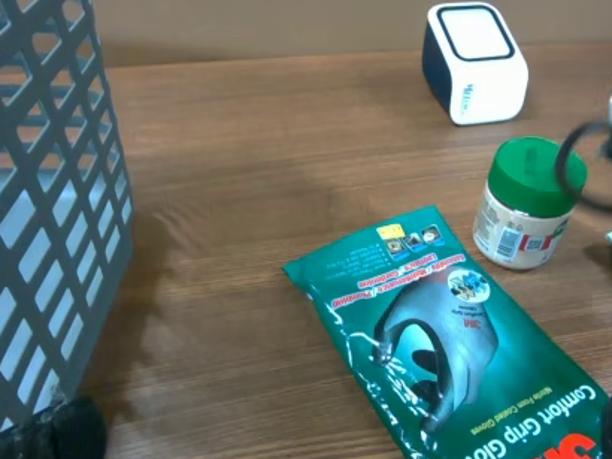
how far do the fingers have to go forward to get to the grey basket at [3, 192]
(Unit: m)

Around 0.112 metres

Can you confirm the grey basket at [3, 192] lies to the right of the end effector?

No

